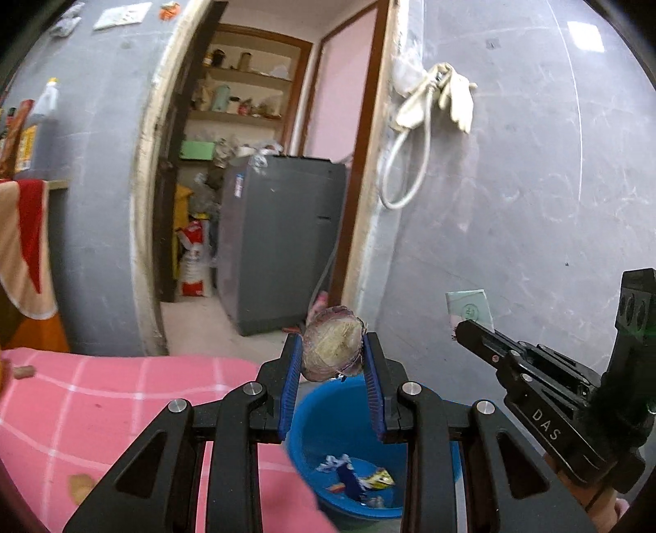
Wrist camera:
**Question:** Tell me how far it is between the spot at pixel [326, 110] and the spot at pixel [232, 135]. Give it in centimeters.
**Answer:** roughly 74.3cm

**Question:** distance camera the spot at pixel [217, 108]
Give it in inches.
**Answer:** roughly 54.7in

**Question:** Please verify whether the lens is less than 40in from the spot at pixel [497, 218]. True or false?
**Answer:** true

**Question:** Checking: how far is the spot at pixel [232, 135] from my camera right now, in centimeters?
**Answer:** roughly 157.2cm

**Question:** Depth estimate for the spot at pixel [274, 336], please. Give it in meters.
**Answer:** roughly 1.220m

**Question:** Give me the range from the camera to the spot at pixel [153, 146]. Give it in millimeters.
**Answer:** roughly 446mm

